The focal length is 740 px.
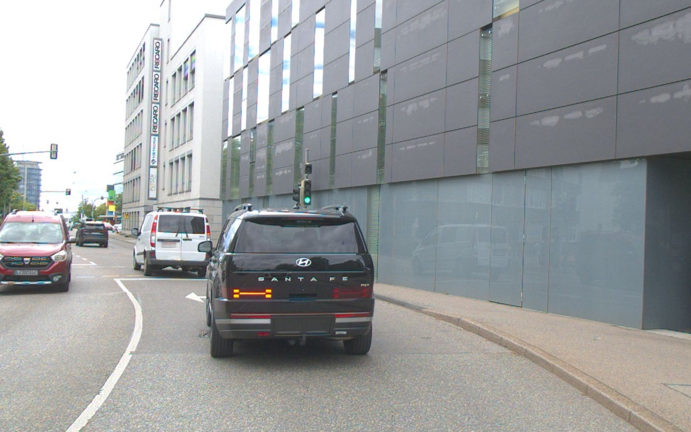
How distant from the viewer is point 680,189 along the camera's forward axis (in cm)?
1253

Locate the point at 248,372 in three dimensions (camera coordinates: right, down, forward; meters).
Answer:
(-1.03, 1.58, 7.80)

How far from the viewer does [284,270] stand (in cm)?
757

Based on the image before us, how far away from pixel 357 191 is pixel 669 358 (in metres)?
15.6

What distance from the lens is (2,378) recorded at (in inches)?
298

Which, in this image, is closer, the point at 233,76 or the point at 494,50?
the point at 494,50

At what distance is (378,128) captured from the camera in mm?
22094

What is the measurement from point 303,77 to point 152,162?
39206mm

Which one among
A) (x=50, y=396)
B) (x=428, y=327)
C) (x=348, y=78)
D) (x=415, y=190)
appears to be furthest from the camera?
(x=348, y=78)

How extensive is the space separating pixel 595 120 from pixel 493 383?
753 centimetres

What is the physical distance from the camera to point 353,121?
23.9 m

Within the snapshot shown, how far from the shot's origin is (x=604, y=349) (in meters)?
9.01

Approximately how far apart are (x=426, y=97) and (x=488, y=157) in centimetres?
345

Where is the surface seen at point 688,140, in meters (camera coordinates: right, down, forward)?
(5.30, -1.11, 11.38)

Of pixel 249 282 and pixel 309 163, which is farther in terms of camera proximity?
pixel 309 163

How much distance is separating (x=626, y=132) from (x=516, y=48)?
3.84m

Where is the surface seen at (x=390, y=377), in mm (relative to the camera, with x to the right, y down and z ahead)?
(467, 1589, 7581)

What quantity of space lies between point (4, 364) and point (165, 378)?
86.6 inches

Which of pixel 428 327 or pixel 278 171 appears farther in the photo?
pixel 278 171

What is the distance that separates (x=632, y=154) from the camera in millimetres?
12478

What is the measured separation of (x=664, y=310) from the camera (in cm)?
1238

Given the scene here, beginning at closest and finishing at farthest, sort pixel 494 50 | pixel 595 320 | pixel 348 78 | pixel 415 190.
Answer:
pixel 595 320 < pixel 494 50 < pixel 415 190 < pixel 348 78

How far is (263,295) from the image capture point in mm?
7550
